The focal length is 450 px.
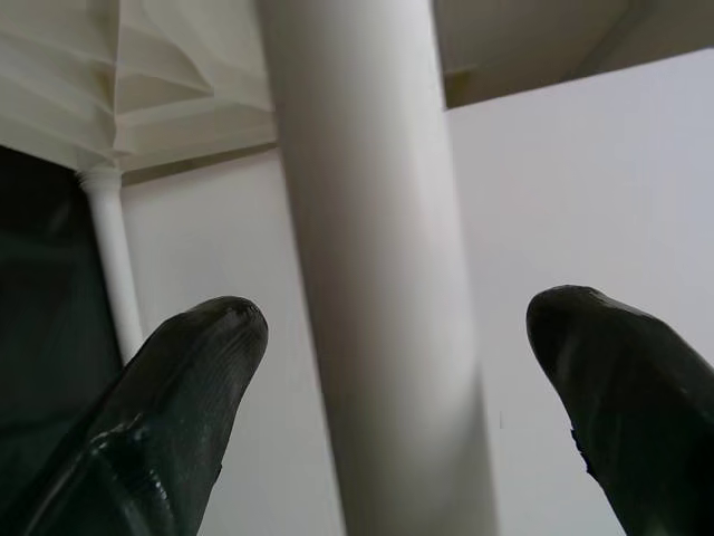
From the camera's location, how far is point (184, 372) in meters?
0.066

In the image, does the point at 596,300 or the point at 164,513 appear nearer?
the point at 164,513

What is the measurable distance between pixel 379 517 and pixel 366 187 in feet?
0.195

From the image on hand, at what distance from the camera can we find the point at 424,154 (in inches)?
3.02

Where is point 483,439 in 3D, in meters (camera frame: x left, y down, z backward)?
(-0.024, 0.036, -0.086)

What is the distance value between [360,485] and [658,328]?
57 millimetres

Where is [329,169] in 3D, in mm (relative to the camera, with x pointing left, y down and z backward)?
(5, -14, -76)

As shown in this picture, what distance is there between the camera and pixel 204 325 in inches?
3.00

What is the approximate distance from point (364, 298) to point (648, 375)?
44 millimetres

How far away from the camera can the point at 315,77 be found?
74 mm

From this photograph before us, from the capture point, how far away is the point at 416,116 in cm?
7.6

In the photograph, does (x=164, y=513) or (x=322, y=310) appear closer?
(x=164, y=513)

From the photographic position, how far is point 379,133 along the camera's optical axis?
74mm

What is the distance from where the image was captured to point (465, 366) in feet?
0.271

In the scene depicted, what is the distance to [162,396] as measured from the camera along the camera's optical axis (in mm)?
62

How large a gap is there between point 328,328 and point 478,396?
32 millimetres

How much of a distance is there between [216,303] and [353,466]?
0.133 feet

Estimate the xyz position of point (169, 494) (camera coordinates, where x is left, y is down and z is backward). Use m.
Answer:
(0.026, 0.033, -0.061)

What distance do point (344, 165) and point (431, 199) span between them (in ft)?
0.054

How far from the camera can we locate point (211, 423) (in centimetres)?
7.4
